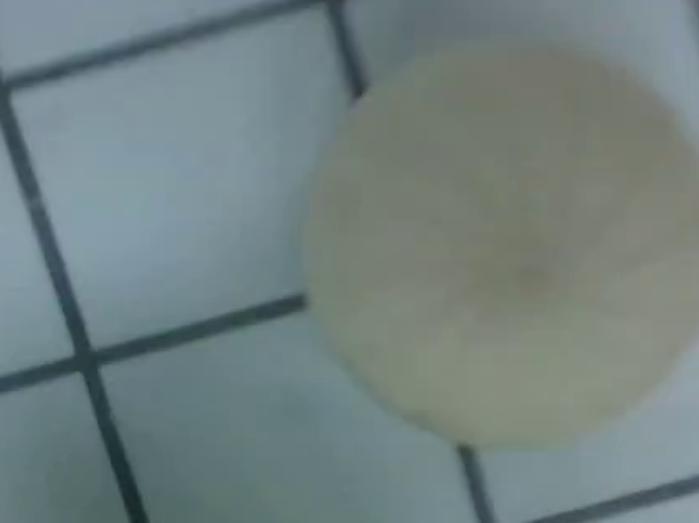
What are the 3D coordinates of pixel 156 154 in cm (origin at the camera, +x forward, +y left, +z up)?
(21.3, 2.8, 1.5)

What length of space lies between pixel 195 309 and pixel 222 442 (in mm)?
20

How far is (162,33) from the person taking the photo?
212mm

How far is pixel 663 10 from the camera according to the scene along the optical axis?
0.21 meters

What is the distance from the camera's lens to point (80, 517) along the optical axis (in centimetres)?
21.5

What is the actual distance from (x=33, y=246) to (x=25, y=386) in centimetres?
2.0

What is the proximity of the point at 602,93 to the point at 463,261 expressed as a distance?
0.03 m

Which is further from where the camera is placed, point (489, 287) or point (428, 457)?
point (428, 457)

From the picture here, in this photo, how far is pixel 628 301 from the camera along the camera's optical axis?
0.20 meters

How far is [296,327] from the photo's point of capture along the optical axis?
0.703ft

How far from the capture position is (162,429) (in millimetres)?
215

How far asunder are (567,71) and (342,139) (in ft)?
0.10

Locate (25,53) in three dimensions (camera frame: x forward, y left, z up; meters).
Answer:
(0.212, 0.046, 0.029)

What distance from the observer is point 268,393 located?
0.21m

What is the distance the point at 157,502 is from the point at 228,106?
0.06 meters

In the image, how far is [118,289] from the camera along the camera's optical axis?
0.21 meters

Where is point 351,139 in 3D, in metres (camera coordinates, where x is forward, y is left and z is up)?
(0.194, 0.000, 0.016)

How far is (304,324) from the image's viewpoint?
0.703 feet

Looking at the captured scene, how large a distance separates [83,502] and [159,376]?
0.071 ft

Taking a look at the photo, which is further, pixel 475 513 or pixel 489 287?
pixel 475 513
